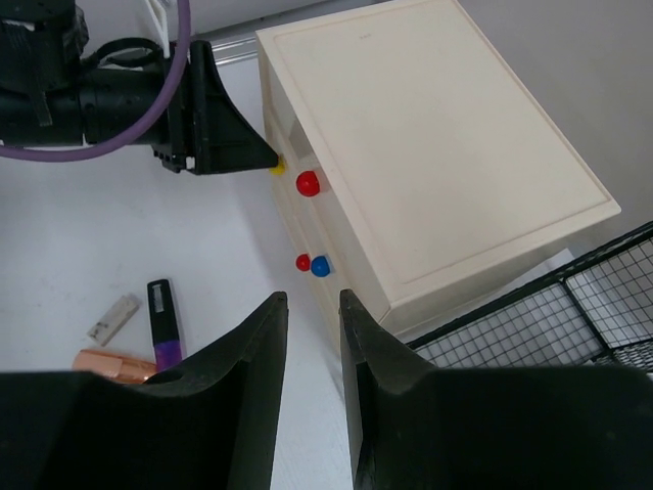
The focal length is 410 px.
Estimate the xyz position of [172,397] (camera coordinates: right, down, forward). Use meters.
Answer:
(-0.017, 0.017, 0.045)

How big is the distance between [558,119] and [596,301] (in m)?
0.226

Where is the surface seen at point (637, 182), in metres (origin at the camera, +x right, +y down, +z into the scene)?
(0.335, -0.067, 0.430)

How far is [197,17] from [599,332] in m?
0.745

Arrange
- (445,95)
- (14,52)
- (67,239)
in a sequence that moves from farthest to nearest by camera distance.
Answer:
(67,239)
(445,95)
(14,52)

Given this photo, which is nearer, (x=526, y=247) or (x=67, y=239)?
(x=526, y=247)

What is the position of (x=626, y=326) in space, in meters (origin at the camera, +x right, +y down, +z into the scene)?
(0.348, 0.095, 0.460)

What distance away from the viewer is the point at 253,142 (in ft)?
1.165

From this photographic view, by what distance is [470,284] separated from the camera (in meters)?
0.264

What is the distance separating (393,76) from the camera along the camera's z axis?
29.0cm

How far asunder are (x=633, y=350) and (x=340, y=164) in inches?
16.39

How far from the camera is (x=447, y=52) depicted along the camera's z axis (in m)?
0.304

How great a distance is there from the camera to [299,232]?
0.421m

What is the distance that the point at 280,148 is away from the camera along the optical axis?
1.207 feet

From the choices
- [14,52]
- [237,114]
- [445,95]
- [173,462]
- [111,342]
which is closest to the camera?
[173,462]

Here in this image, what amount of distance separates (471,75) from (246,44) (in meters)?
0.451

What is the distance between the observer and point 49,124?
264 mm

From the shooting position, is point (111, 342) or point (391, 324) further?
point (111, 342)

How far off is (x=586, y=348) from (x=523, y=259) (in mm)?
286

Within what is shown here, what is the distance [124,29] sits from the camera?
0.628m

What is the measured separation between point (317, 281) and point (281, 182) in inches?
4.38

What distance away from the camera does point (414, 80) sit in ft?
0.953

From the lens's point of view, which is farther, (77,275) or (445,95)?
(77,275)
